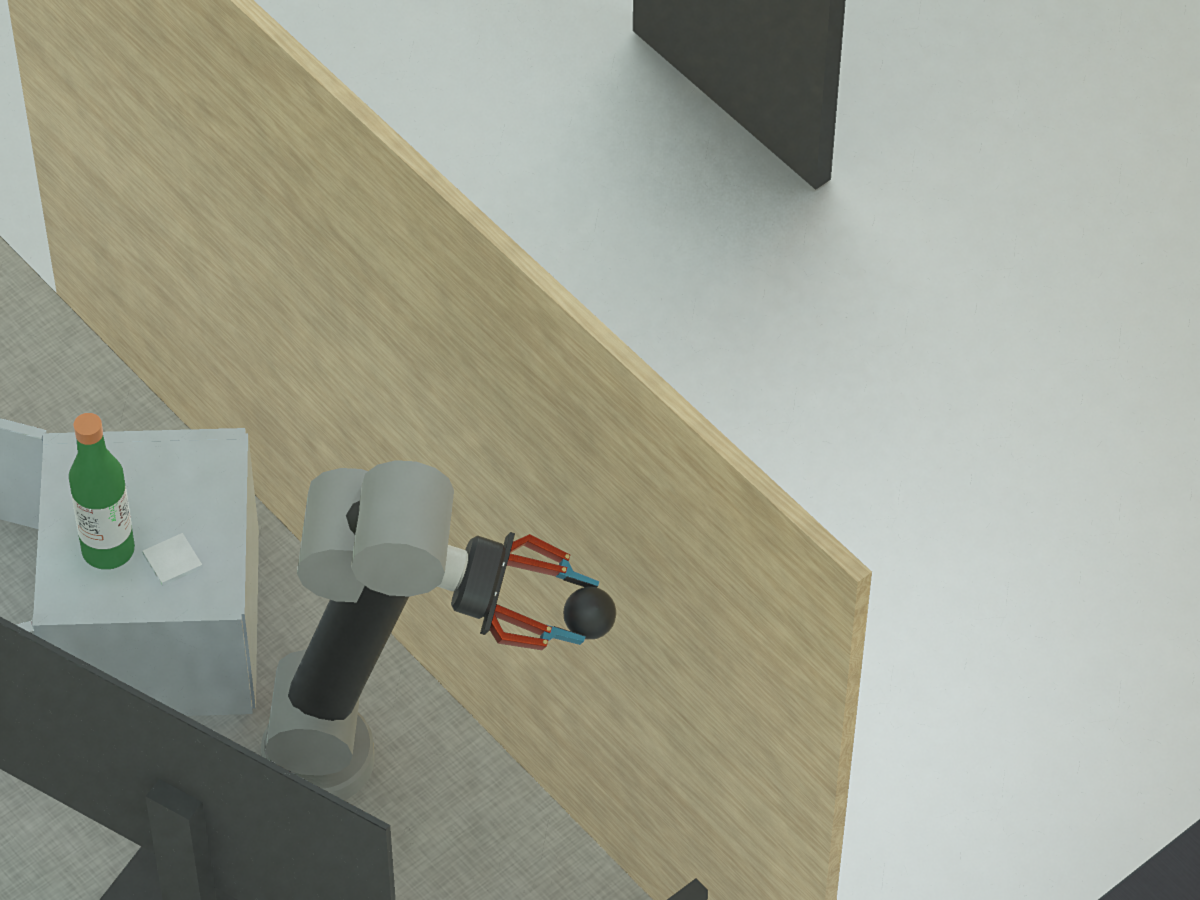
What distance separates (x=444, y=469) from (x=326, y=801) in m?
0.841

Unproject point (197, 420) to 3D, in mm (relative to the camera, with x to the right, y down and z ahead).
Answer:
(-545, -40, 5335)

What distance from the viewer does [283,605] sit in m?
4.594

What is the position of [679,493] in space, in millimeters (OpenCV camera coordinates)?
(85, 47, 4217)

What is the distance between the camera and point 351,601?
13.604 ft

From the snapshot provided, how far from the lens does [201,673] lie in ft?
14.544

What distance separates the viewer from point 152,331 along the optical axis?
5.284 m

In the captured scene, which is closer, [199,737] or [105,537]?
[199,737]

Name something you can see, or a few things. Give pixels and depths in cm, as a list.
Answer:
- bottle (99,498): 428.0 cm
- tile (172,559): 438.9 cm

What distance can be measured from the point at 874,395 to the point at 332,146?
131.2 centimetres

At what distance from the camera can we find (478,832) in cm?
441.3

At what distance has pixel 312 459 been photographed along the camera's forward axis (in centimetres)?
506.1

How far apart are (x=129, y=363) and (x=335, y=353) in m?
0.716

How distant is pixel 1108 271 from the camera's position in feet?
18.621

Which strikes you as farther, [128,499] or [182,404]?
[182,404]

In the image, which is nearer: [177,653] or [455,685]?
[177,653]

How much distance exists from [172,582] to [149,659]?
96mm

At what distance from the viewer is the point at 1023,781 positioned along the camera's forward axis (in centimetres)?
516.3
